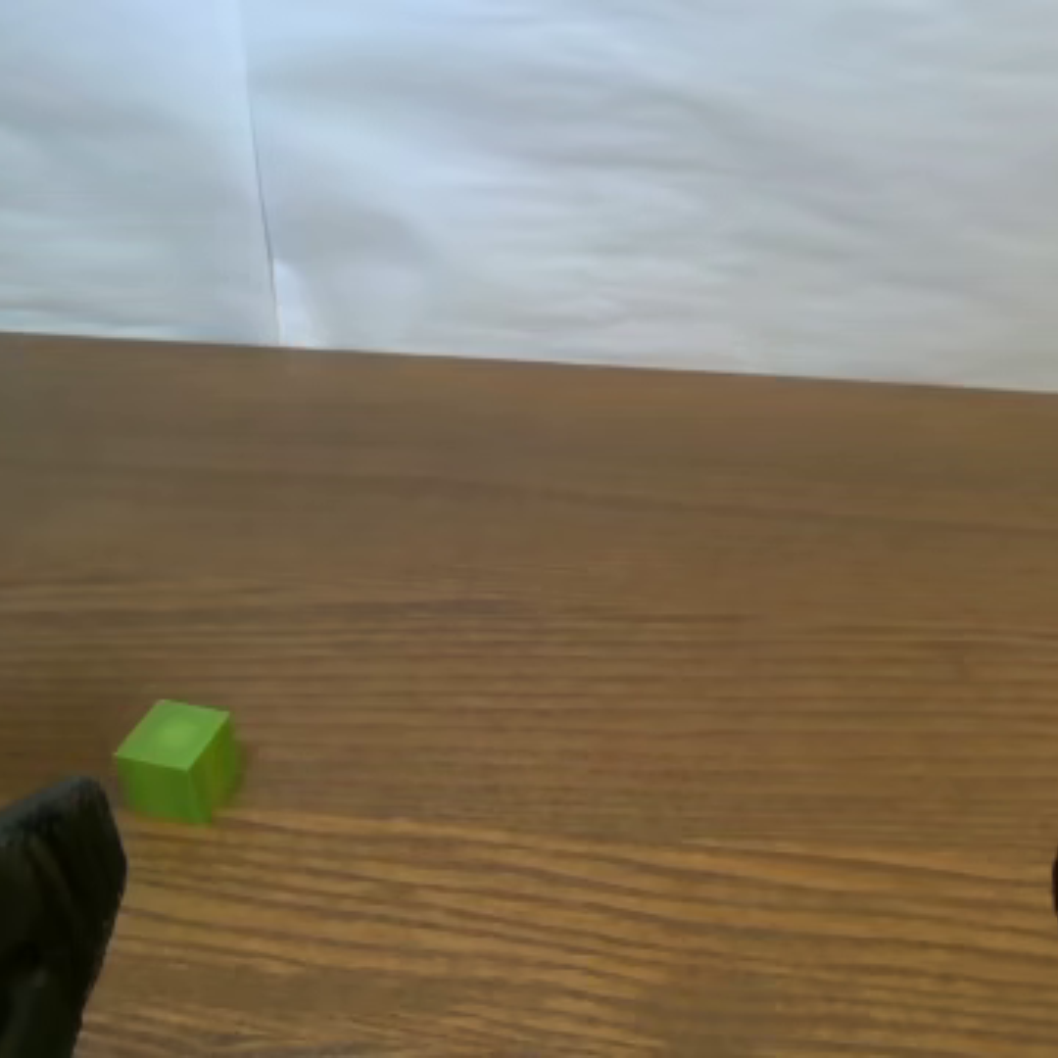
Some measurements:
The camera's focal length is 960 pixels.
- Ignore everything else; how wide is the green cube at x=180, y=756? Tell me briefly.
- Something like 3.7 cm.
